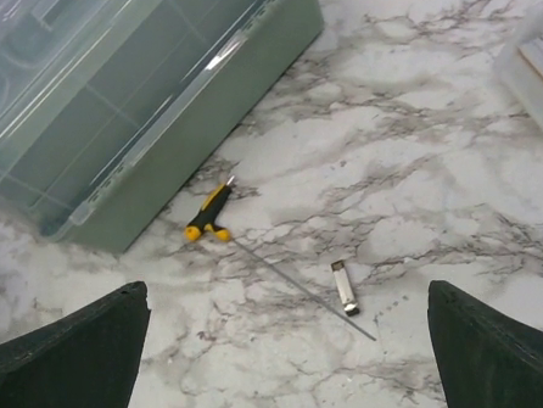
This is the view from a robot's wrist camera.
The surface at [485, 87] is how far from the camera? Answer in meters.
0.497

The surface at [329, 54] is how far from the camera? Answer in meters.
0.602

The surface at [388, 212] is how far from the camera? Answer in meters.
0.486

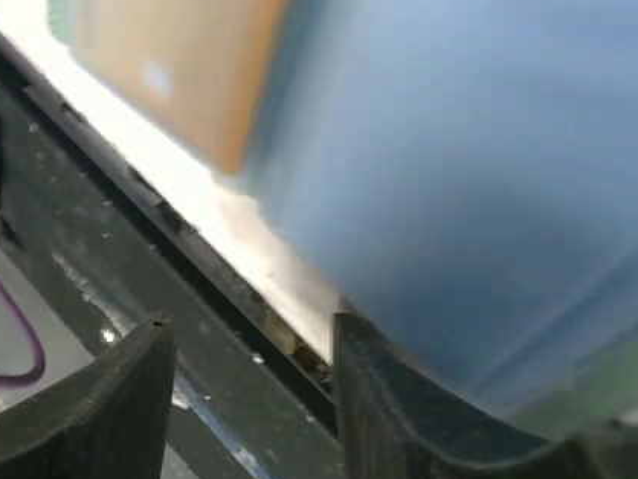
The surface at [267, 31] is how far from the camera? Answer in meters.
0.108

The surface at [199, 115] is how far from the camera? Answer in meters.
0.134

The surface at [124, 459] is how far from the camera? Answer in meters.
0.097

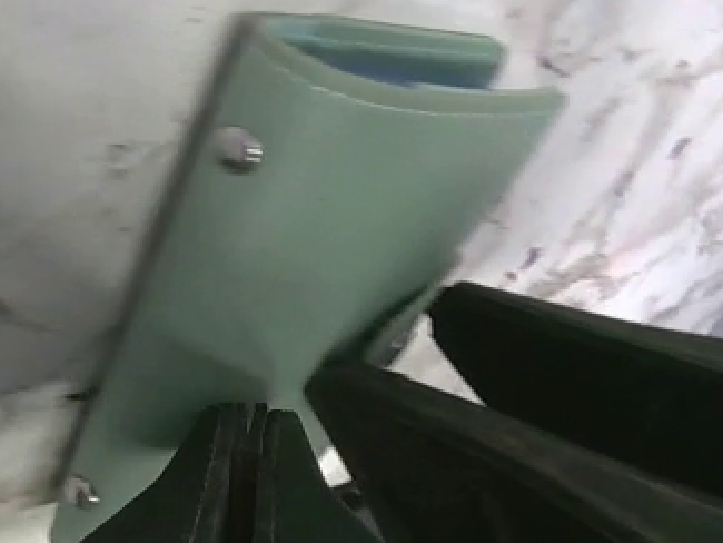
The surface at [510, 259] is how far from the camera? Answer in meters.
0.263

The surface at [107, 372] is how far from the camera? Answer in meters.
0.147

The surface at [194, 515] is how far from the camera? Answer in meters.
0.091

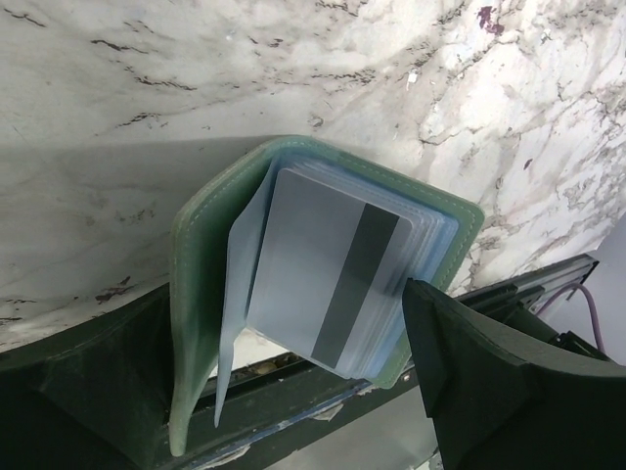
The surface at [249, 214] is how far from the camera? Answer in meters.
0.131

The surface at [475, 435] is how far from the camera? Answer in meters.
0.088

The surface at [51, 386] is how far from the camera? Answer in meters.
0.069

